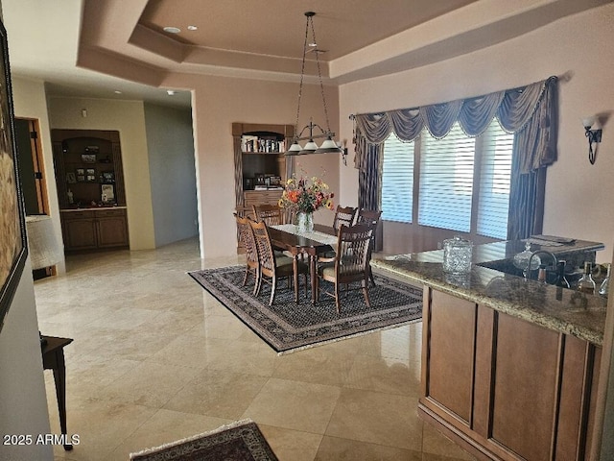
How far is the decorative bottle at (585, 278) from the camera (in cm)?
228.7
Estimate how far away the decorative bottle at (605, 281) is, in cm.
212.6
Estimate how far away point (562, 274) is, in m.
2.562
